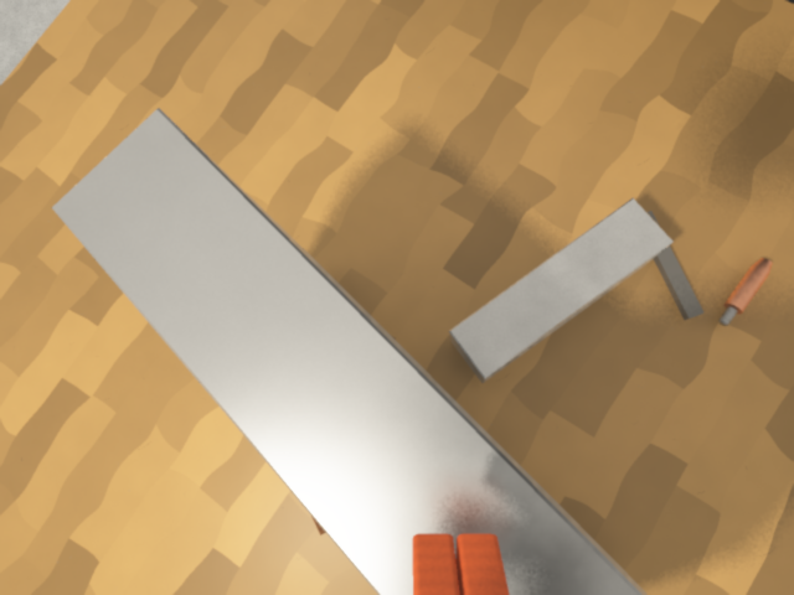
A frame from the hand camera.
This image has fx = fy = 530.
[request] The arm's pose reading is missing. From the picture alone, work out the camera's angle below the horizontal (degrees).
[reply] 76
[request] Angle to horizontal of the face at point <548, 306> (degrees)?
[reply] 0
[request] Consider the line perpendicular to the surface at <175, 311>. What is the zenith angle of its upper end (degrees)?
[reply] 0
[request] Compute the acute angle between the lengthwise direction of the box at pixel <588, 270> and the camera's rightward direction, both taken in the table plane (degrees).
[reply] 35
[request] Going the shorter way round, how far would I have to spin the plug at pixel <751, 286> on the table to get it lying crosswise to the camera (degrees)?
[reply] 52
